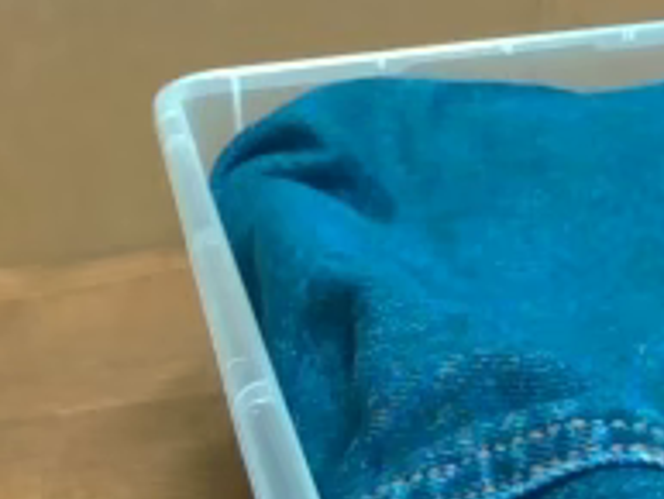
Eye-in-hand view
Q1. Is it pixel (462, 173) or pixel (125, 156) that's closer to the camera?
A1. Pixel (462, 173)

Q2. Along the viewing direction, how far away is pixel (8, 469)? Roughly is fine. Say it as you would aloud.
A2. Forty-three centimetres

Q3. In this picture, how far from the camera is pixel (318, 108)? Roughly is fine. Say it as you would aloud.
A3. Thirty-six centimetres

Q4. From where this photo was taken, how far away is pixel (135, 301)? Roughly is fine. Say it as you would aloud.
A4. Fifty-six centimetres

Q5. What's the straight distance from pixel (8, 469) over to pixel (328, 170)? Roughly is fine. Say it as you would aloud.
A5. Nineteen centimetres

